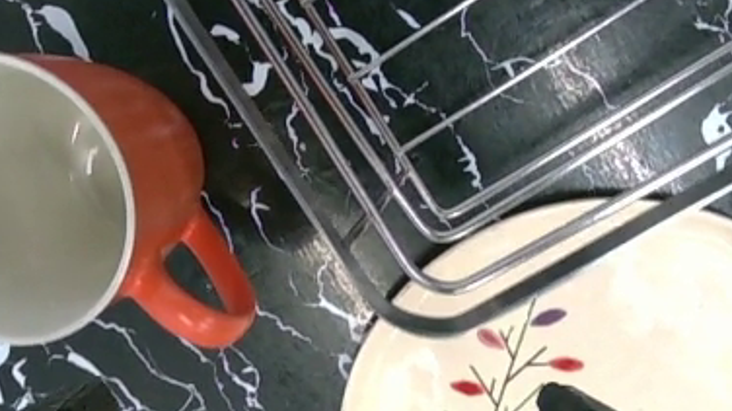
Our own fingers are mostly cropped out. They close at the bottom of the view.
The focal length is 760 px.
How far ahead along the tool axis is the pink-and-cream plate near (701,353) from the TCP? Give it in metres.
0.091 m
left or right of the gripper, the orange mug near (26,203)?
left
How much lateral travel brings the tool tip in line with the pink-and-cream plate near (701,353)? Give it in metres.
right: 0.140 m
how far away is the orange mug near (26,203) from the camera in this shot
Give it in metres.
0.274 m
